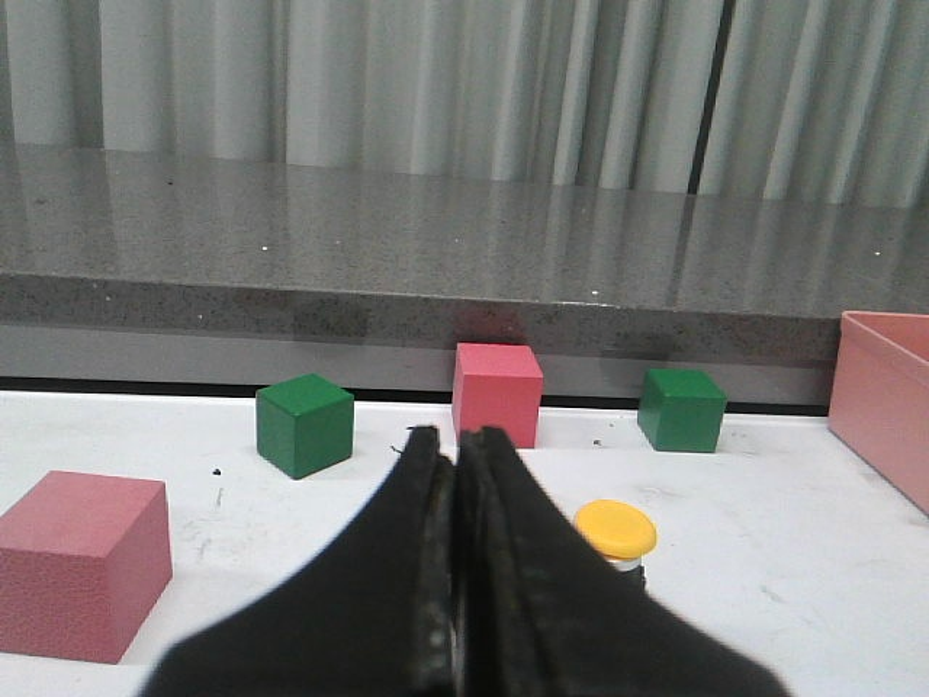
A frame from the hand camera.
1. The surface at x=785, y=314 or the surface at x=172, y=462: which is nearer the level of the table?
It's the surface at x=172, y=462.
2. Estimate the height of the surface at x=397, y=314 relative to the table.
It's 7.8 cm up.
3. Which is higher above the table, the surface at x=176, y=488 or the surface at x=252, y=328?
It's the surface at x=252, y=328.
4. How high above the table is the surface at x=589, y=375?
It's 2.9 cm up.
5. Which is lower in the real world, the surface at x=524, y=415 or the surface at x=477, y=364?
It's the surface at x=524, y=415.
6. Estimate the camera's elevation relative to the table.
It's 26.9 cm up.
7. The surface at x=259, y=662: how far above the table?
Its height is 22.6 cm.
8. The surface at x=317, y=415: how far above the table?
It's 4.3 cm up.
